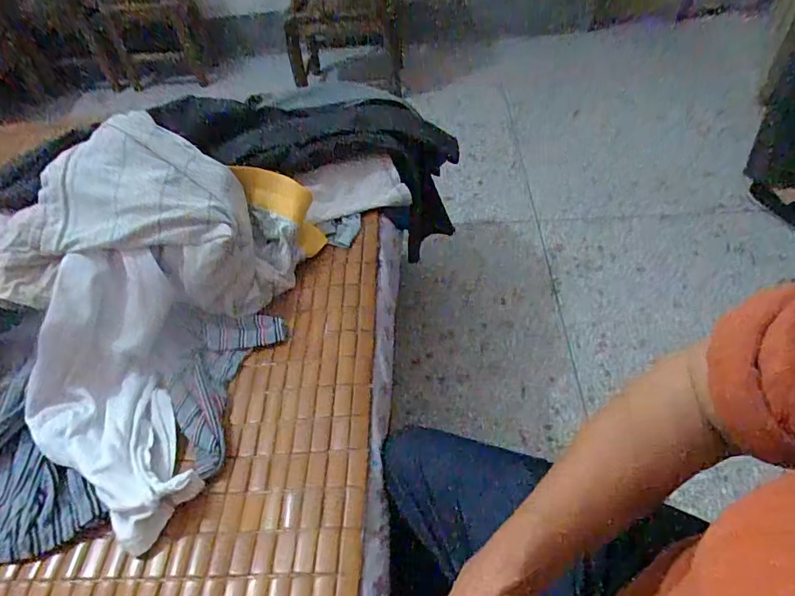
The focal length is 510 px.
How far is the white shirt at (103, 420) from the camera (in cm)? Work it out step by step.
Endpoints: (88, 252), (133, 555)
True size: about 34.8 cm
Size in the image = sqrt((133 - 88)^2 + (555 - 252)^2) = 306 px
Distance from the camera = focal length * true size / size in the image = 510 * 34.8 / 306 = 58.0 cm
